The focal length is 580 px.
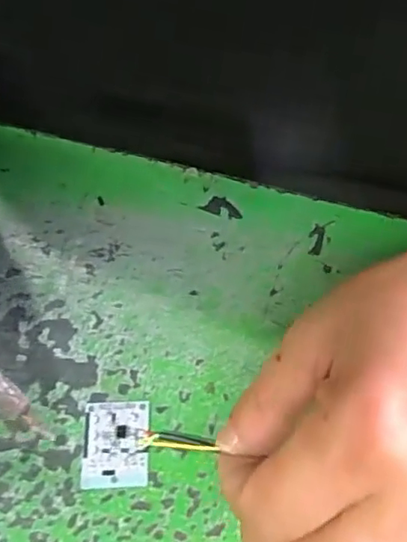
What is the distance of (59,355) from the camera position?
0.24 metres

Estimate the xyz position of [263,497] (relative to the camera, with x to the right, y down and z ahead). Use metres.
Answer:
(0.016, 0.060, 0.151)

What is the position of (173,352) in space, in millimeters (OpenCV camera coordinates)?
(-12, 34, 238)

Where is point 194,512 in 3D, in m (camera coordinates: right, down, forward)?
(-0.003, 0.090, 0.213)

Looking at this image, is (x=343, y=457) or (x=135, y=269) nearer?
(x=343, y=457)

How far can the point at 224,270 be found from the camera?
0.25m

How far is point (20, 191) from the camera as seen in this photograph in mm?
271

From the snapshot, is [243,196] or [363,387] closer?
[363,387]

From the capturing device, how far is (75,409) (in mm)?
231

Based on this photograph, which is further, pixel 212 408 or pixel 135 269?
pixel 135 269

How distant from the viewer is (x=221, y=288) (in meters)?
0.25

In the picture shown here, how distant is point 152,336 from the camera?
241 mm

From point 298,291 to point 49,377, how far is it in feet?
0.36

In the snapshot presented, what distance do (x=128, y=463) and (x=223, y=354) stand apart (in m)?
0.06

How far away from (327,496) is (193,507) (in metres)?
0.09

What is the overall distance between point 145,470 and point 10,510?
0.166 ft

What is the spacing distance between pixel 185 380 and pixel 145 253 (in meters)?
0.06

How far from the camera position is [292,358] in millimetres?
180

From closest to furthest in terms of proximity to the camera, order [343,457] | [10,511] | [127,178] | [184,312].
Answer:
[343,457] < [10,511] < [184,312] < [127,178]

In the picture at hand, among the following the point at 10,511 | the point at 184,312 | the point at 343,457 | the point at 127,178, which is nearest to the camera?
the point at 343,457

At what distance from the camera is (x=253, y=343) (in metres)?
0.24

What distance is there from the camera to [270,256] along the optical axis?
0.831 feet

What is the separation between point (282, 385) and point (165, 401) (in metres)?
0.07
